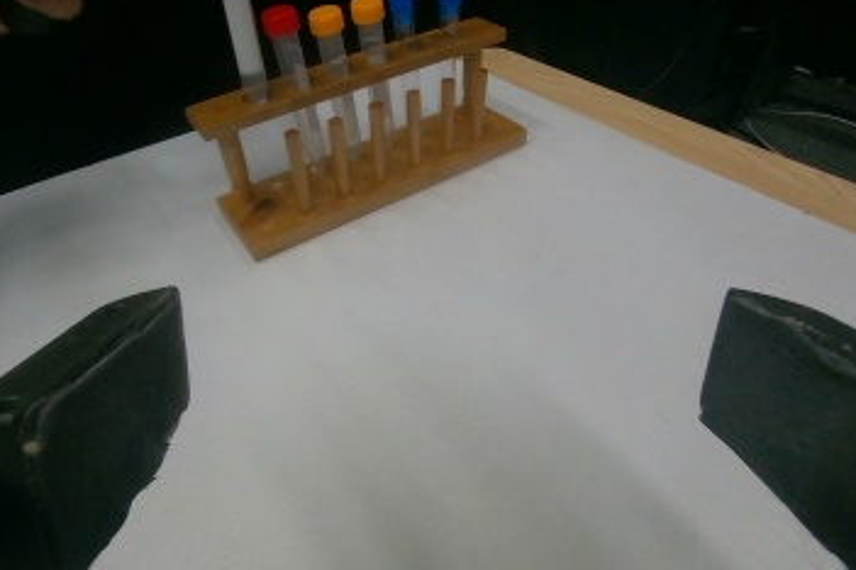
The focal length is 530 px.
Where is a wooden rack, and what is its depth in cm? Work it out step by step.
Position in the image: (281, 210)
Edges: (233, 180), (483, 97)
Size in pixels = √((483 − 233)² + (180 − 97)²) = 263 px
True size ≈ 19.8 cm
Distance from the camera = focal length × true size ÷ size in pixels = 530 × 19.8 ÷ 263 = 39.9 cm
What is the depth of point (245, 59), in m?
0.32
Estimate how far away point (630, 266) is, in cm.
32.6
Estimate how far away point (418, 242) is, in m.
0.36
